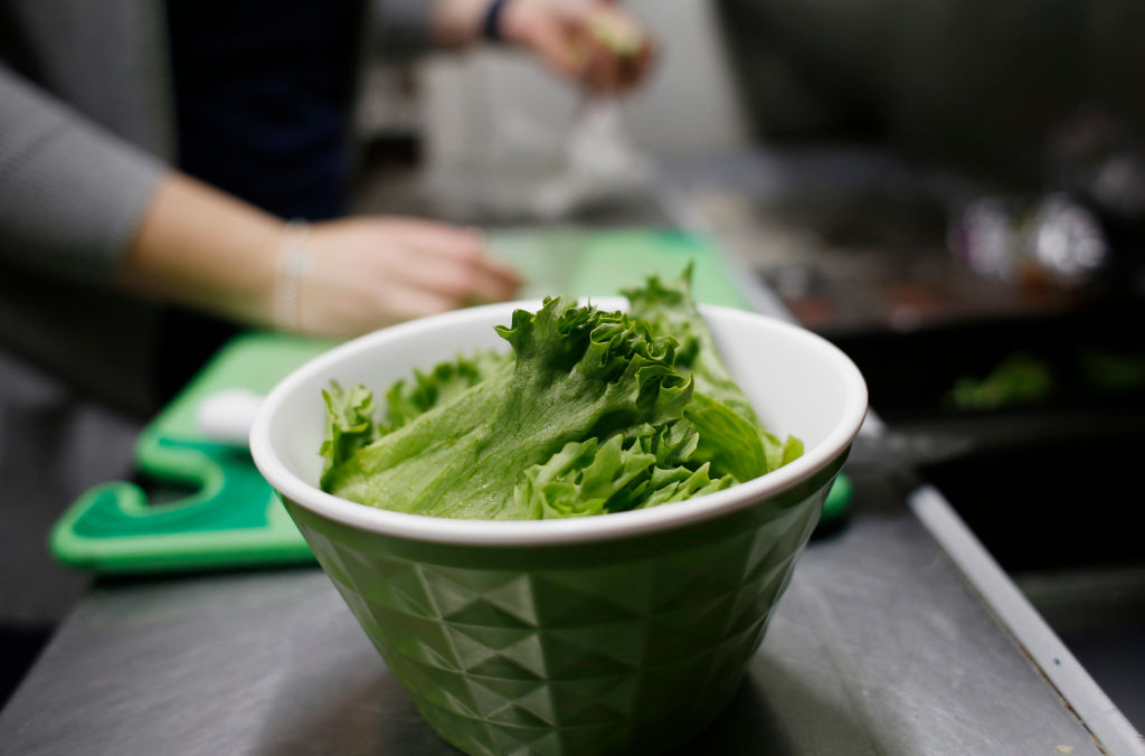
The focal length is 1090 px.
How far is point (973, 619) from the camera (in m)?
0.384
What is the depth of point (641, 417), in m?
0.304
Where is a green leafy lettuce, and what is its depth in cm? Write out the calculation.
Pixel: (558, 419)
Opposite edges: (321, 451), (744, 395)
Span in the image = √((744 − 321)² + (451 − 395)²) = 427 px
True span ≈ 12.1 cm
Distance from the camera = focal length × true span ÷ span in the image = 1090 × 12.1 ÷ 427 = 30.9 cm
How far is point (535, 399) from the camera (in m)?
0.310
